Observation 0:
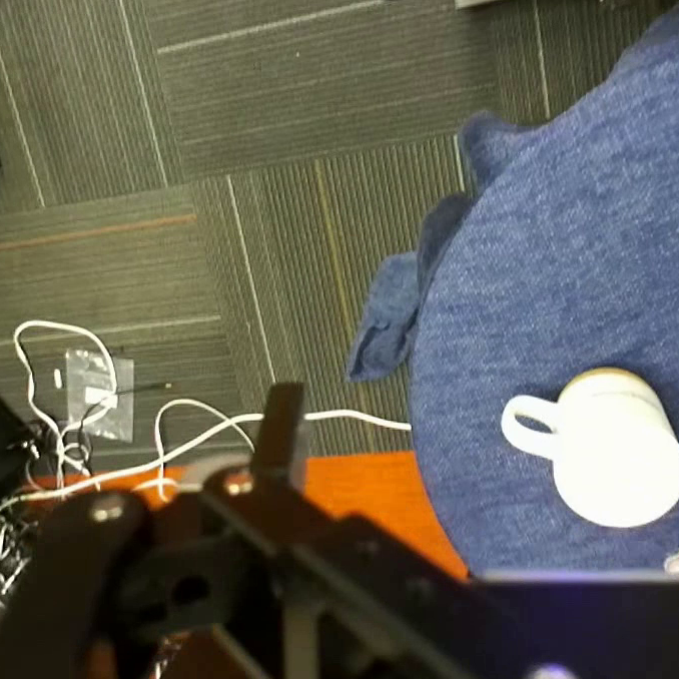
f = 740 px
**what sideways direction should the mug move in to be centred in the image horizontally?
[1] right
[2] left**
2

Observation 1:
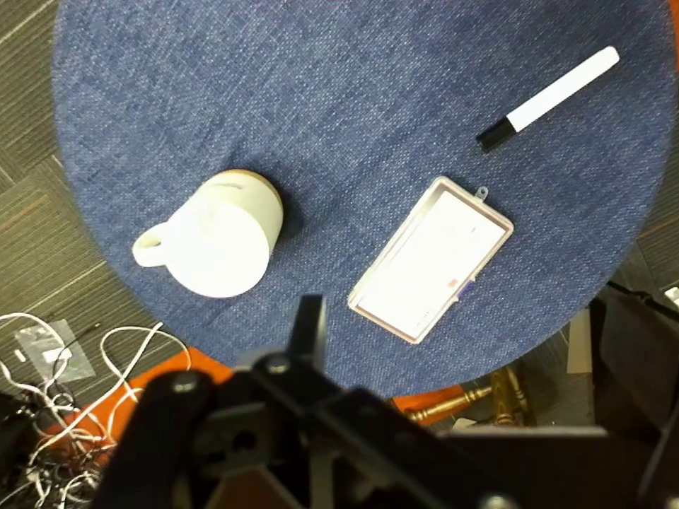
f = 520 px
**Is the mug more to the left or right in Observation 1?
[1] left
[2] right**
1

